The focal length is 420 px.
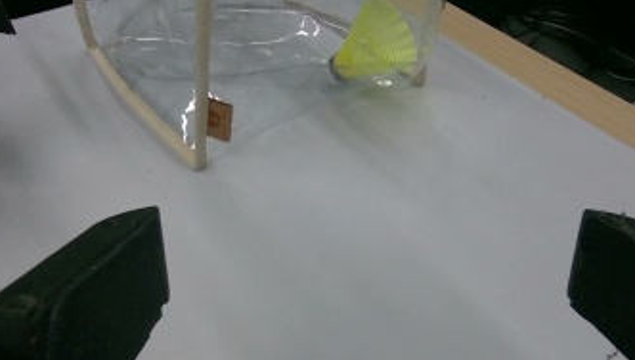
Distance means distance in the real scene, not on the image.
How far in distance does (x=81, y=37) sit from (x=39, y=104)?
10.5 cm

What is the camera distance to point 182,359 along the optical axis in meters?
0.229

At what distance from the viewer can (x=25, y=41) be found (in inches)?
16.73

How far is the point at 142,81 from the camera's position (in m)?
0.383

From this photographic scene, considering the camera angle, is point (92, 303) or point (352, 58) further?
point (352, 58)

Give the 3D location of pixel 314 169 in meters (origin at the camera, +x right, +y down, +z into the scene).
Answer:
(-0.002, -0.008, 0.322)

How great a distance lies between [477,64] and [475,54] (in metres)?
0.016

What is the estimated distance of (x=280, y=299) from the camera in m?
0.253

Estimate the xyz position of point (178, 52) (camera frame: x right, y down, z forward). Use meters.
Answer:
(-0.134, -0.123, 0.412)

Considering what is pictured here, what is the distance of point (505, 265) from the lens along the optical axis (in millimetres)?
269

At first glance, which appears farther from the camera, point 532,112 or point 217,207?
point 532,112

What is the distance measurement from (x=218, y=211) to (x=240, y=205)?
0.049 ft

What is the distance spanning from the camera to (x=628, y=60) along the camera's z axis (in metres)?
1.523

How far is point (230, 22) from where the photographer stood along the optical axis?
454 mm

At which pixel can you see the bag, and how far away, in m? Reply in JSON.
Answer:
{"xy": [199, 73], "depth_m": 0.274}

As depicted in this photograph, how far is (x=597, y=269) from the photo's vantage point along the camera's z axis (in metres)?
0.080

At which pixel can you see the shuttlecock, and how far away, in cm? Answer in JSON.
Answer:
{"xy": [375, 48], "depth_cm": 36.0}

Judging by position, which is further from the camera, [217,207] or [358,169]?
[358,169]

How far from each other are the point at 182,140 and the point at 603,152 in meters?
0.344
